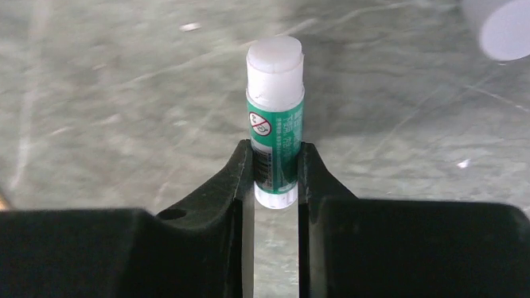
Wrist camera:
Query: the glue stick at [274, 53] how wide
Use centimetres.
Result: 1.7 cm
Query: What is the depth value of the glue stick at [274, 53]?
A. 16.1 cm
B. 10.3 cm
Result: B
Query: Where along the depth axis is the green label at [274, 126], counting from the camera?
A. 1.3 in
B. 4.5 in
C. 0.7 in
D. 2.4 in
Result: B
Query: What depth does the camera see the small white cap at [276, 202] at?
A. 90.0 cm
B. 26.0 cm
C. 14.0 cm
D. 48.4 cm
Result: C
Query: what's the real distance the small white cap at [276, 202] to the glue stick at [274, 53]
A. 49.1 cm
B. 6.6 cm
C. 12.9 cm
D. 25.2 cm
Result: B
